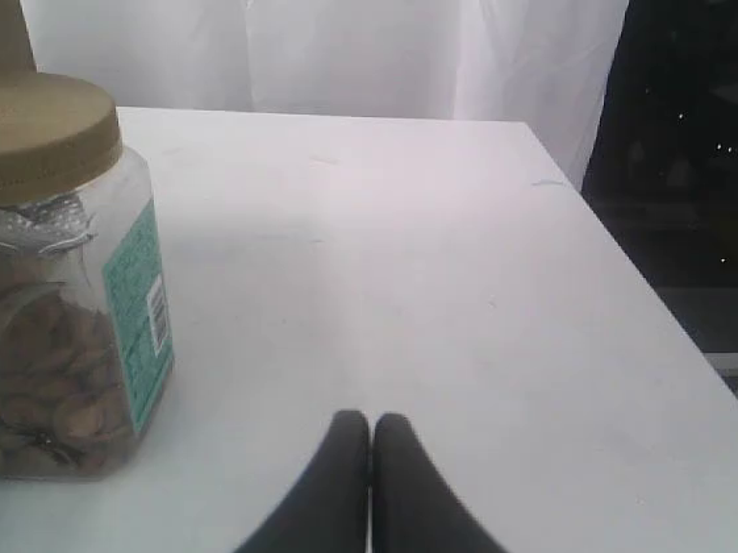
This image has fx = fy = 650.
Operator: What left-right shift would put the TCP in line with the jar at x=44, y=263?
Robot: About 0.119 m to the left, I think.
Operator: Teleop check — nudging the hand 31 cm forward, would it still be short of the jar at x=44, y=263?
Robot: no
